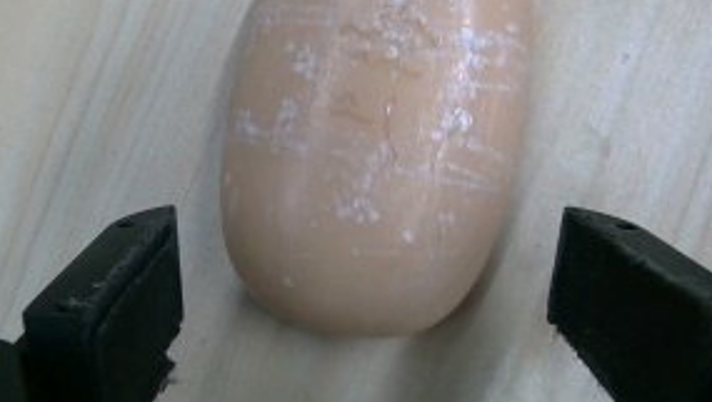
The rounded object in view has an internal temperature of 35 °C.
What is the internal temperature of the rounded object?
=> 35 °C
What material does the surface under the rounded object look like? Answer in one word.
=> Wood
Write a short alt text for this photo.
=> A smooth, rounded tan object with whitish scuffs lies on pale wood between two black gripper fingers.
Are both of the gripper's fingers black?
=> Yes, both fingers are black.
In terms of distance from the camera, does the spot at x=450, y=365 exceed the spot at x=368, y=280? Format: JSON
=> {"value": true}
